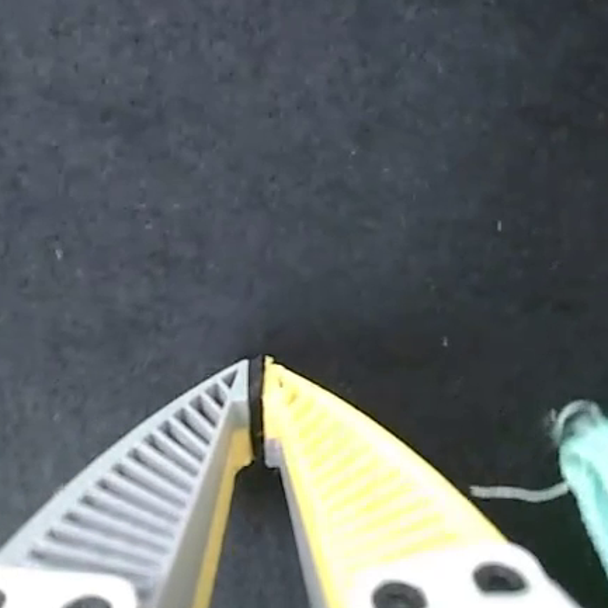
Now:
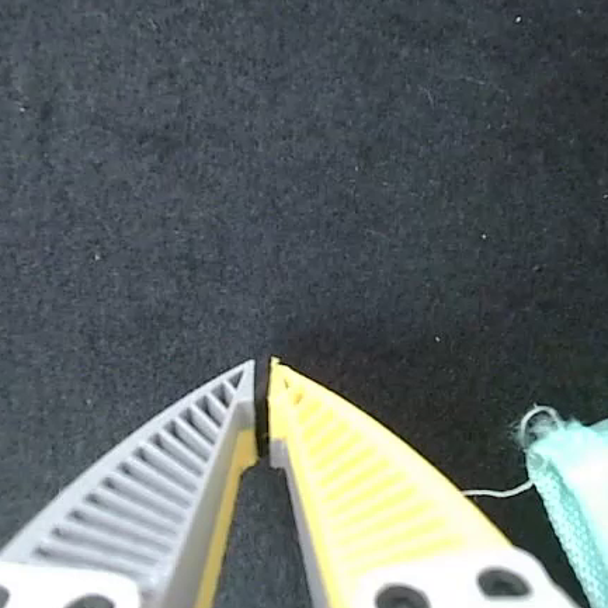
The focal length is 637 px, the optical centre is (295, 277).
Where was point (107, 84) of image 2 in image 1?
[62, 51]
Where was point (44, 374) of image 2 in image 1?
[4, 387]
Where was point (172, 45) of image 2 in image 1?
[136, 3]
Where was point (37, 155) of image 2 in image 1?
out of view
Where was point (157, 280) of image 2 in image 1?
[128, 281]
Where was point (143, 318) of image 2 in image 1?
[114, 323]
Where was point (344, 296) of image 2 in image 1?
[340, 298]
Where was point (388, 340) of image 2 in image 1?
[389, 347]
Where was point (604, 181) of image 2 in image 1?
out of view
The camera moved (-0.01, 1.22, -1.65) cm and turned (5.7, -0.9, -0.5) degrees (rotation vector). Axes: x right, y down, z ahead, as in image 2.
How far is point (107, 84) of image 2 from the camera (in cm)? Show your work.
In image 1: (62, 51)
Lens distortion: small
With the camera's turn undone = (62, 51) rotated by (-5.7, 0.9, 0.5) degrees = (82, 119)
Disparity in y = 119 - 84 = 35 px
Pixels from centre = 119 - 277 = -158 px
Depth = (focal length · move down - pixels from centre · move ahead) / disparity = (637 · 1.22 - (-158) · (-1.65)) / 35 = (777.14 - 260.7) / 35 = 516.44 / 35 = 14.8 cm
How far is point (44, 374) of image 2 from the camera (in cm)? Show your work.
In image 1: (4, 387)
Lens distortion: small
With the camera's turn undone = (4, 387) rotated by (-5.7, 0.9, 0.5) degrees = (8, 450)
Disparity in y = 450 - 374 = 76 px
Pixels from centre = 450 - 277 = 173 px
Depth = (focal length · move down - pixels from centre · move ahead) / disparity = (637 · 1.22 - 173 · (-1.65)) / 76 = (777.14 - (-285.45)) / 76 = 1062.59 / 76 = 14.0 cm
